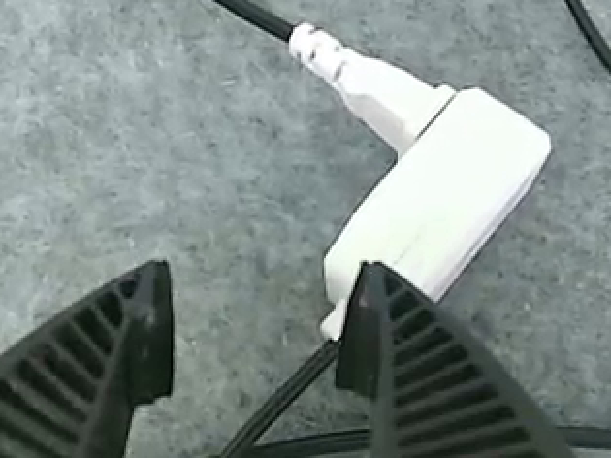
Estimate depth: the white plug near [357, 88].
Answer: 18 centimetres
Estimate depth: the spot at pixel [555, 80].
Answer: 21 centimetres
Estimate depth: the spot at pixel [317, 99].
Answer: 20 centimetres
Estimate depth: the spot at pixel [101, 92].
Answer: 19 centimetres
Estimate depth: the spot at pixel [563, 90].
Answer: 21 centimetres
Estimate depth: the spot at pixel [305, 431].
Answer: 18 centimetres
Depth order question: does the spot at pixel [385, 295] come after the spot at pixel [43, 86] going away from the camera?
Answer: no
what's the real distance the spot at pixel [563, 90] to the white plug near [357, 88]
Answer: 5 centimetres
